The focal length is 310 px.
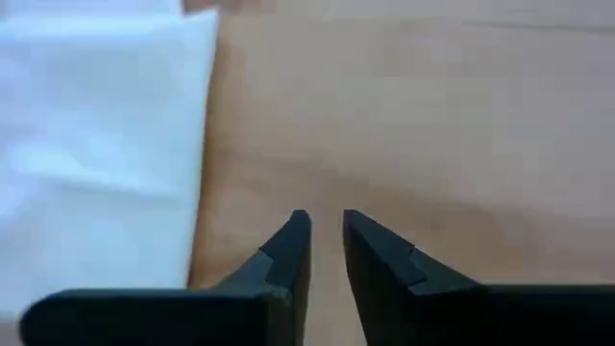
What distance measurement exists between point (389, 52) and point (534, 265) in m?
0.125

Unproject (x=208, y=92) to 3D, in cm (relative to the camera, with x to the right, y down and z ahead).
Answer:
(-6.3, -5.1, 20.1)

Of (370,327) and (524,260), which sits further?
(524,260)

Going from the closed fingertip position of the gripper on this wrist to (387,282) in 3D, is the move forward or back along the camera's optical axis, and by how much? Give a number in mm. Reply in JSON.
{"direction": "back", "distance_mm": 41}

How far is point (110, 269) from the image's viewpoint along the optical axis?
220 millimetres

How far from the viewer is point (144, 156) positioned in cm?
21.4

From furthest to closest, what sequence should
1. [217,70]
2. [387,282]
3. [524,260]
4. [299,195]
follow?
[217,70] → [299,195] → [524,260] → [387,282]

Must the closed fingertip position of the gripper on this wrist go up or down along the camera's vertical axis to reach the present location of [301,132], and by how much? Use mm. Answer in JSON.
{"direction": "up", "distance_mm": 41}

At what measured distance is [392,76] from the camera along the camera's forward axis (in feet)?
0.540

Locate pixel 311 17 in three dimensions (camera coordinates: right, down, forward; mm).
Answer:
(3, -89, 181)

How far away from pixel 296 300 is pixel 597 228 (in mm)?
146

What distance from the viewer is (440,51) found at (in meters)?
0.158

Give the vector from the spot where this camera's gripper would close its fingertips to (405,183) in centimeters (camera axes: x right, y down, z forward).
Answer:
(4.0, -1.3, 5.1)

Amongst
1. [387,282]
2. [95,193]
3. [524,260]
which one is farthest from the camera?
[95,193]

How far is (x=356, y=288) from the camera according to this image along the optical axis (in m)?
0.091

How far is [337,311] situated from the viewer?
169 millimetres

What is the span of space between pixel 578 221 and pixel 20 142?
1.233 ft

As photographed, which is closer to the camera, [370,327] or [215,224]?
[370,327]

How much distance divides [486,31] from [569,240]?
0.342ft

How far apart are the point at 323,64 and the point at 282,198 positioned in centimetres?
8.0

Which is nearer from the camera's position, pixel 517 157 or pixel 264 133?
pixel 517 157

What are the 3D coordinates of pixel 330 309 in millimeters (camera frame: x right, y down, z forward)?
(13, 75, 170)

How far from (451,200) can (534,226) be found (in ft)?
0.121

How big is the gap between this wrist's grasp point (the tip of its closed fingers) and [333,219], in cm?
6.3

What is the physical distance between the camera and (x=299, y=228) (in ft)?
0.287

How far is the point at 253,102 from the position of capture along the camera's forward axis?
0.190 metres

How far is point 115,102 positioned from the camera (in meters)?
0.224
